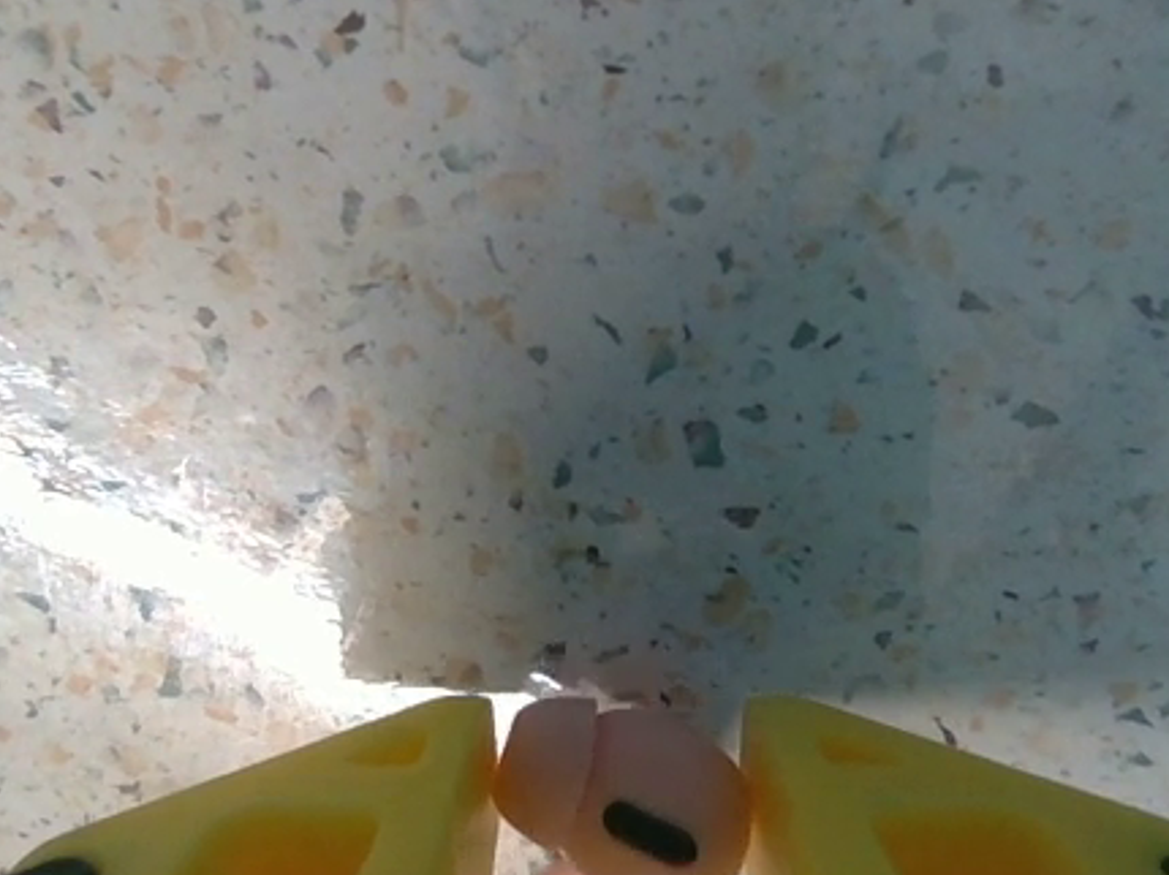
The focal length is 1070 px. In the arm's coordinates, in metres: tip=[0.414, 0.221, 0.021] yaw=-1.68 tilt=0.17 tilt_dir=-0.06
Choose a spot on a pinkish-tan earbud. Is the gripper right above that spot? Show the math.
Pinkish-tan earbud: at (637, 802)
Spot straight below the gripper: (617, 745)
Error right in the picture ≈ 0.002 m
Error up in the picture ≈ 0.002 m
Picture right, in the arm's axes = (cos(yaw), sin(yaw)) = (cos(-1.68), sin(-1.68)) = (-0.109, -0.994)
Picture up, in the arm's axes = (-sin(yaw), cos(yaw)) = (0.994, -0.109)
Move = error right × picture right + error up × picture up = 0.002 × (-0.109, -0.994) + 0.002 × (0.994, -0.109) = (0.002, -0.002) m
Goal = tip + move = (0.414, 0.221) + (0.002, -0.002) = (0.416, 0.219) m
Length of the move = √(0.002² + (-0.002)²) = 0.003 m
Lined up (within 0.02 m)? 0.003 < 0.02, so yes
